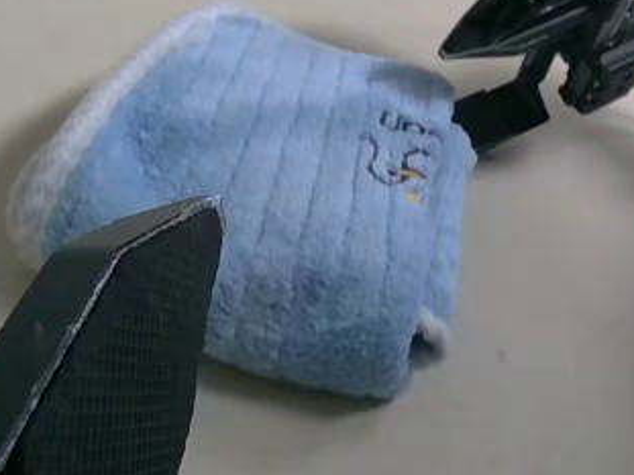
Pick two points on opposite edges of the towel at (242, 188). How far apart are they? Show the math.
Real size: about 12.3 cm
Opposite edges: (62, 128), (458, 262)
Size in pixels = sqrt((458 - 62)^2 + (262 - 128)^2) = 418 px
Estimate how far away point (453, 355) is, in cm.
25.2
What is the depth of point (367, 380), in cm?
21.6
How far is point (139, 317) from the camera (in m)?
0.08
